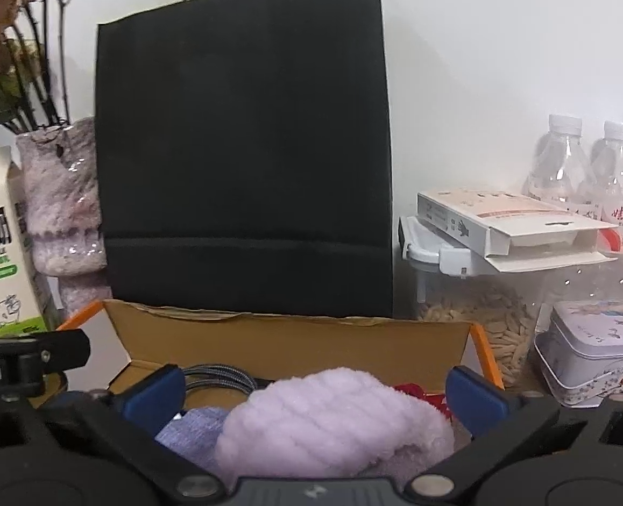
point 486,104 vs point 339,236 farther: point 486,104
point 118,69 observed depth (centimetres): 28.0
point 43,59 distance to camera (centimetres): 25.7
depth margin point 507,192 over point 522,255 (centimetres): 11.5
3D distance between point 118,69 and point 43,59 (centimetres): 7.5
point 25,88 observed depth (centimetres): 28.5
